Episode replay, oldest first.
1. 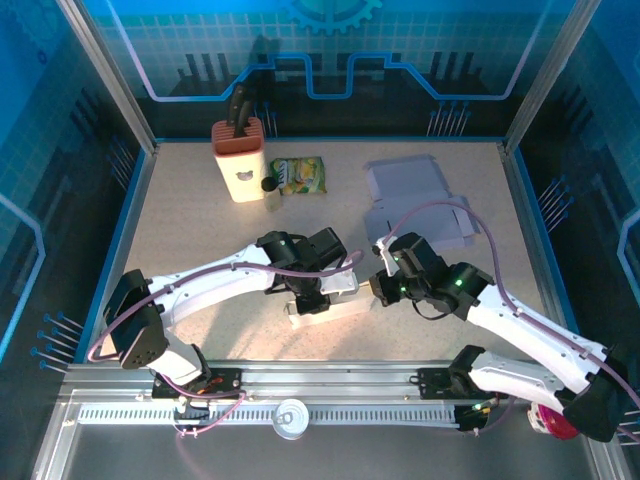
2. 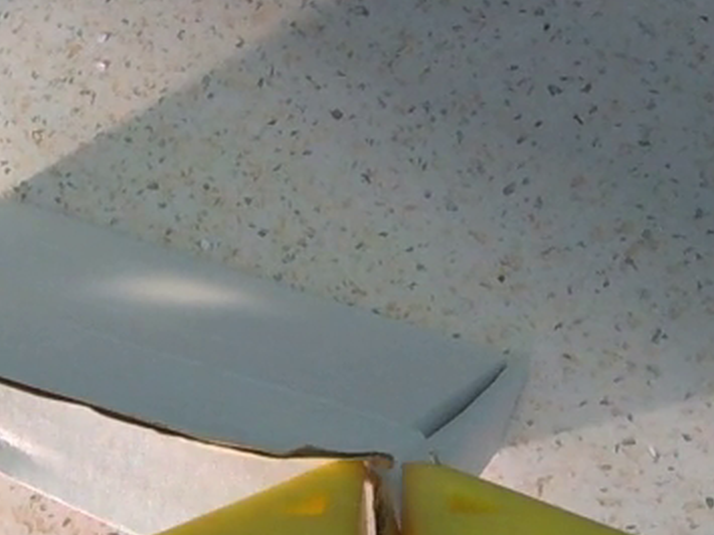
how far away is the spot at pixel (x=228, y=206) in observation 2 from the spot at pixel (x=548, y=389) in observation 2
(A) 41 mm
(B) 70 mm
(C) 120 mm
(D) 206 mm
C
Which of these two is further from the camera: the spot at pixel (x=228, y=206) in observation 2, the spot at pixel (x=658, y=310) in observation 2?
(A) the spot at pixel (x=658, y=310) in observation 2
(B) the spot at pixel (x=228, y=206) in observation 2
B
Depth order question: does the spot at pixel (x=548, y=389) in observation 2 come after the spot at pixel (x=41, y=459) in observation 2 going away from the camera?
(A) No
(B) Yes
B
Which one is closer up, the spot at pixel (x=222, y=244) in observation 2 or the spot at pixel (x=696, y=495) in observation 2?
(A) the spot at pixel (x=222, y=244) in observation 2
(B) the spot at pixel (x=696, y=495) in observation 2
B
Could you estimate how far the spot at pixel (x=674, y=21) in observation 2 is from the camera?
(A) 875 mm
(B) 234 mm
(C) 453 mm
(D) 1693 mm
B
